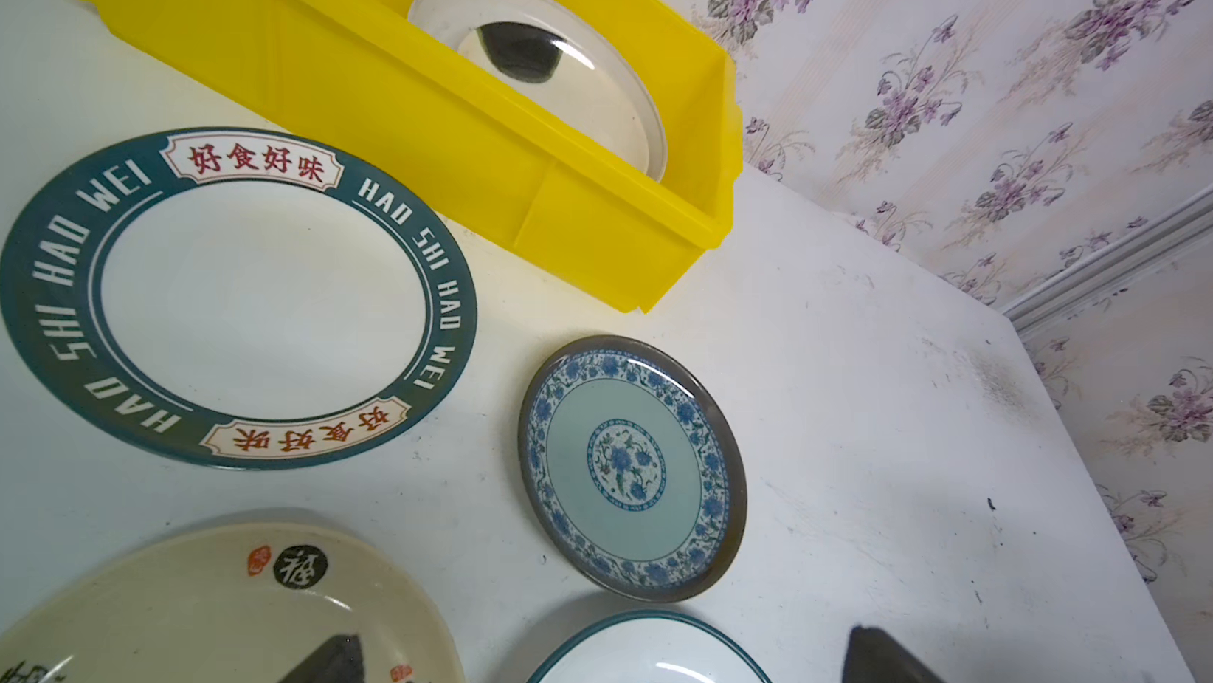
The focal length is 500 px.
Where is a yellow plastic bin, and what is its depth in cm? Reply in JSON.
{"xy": [275, 18], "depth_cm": 24.1}
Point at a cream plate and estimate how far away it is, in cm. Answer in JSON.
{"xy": [133, 667], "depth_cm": 16.2}
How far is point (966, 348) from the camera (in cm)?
63.9
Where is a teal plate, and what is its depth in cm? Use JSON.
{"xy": [629, 458], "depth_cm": 30.0}
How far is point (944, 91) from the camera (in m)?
0.571
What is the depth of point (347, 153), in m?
0.285
